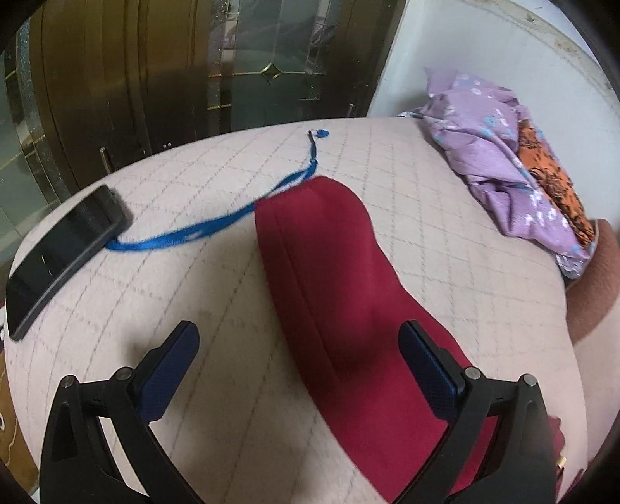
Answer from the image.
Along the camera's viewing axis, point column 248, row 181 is 20.3cm out.
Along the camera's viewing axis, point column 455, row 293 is 18.3cm out.
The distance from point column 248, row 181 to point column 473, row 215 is 28.5cm.
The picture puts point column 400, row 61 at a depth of 57.7cm.
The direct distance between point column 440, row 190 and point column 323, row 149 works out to 16.1cm.
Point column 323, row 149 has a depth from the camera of 26.2cm.
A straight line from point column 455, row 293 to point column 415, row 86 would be 84.2cm long.
